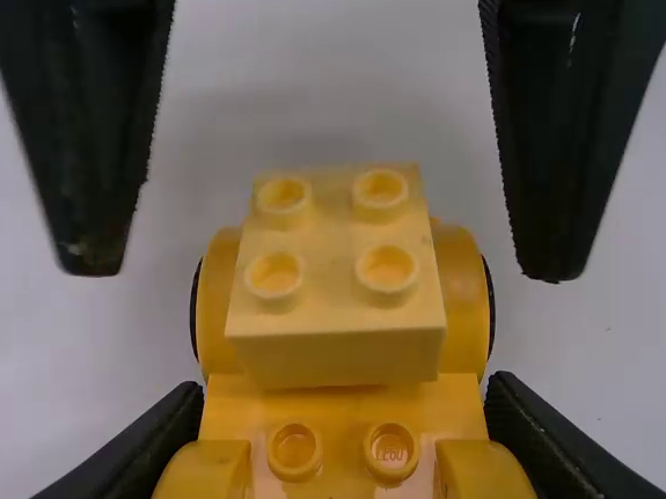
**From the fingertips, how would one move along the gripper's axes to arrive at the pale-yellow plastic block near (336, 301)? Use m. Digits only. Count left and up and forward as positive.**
0.001, 0.035, -0.014

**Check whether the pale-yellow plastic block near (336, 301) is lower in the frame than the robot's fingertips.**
no

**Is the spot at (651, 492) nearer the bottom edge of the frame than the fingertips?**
yes

